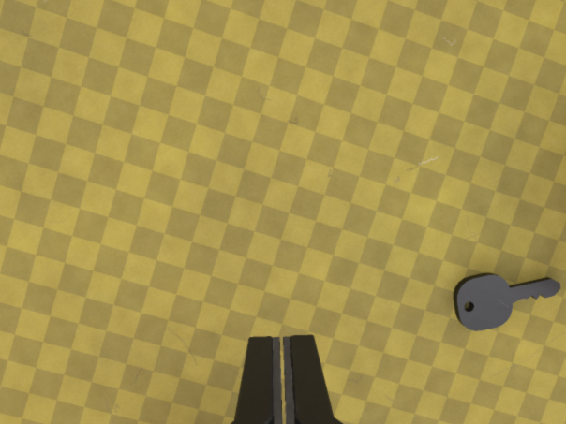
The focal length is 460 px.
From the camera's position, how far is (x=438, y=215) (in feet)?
0.586

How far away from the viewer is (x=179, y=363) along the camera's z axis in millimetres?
178

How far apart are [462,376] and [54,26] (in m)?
0.202

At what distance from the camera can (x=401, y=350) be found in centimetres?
18.4

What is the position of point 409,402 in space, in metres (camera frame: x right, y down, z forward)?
(0.051, 0.077, 0.186)

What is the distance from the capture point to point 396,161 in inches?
6.90

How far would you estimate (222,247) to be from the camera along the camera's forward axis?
0.174m

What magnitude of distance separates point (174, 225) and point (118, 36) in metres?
0.069

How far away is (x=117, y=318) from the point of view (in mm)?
174

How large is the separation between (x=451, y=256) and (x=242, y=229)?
82mm

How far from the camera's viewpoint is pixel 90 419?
0.177 meters

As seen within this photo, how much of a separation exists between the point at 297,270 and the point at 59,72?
111mm

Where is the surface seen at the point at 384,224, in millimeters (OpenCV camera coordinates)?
(39, 5, 177)

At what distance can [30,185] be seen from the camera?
0.166m

